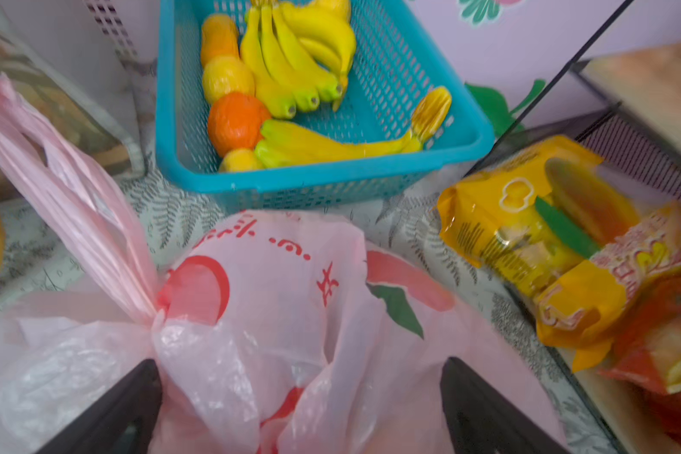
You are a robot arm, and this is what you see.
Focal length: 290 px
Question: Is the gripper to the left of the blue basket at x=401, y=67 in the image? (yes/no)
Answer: yes

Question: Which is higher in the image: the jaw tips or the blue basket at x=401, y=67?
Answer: the blue basket at x=401, y=67

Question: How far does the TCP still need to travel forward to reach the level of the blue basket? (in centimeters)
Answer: approximately 29.5 cm

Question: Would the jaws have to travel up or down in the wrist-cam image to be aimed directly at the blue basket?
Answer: up

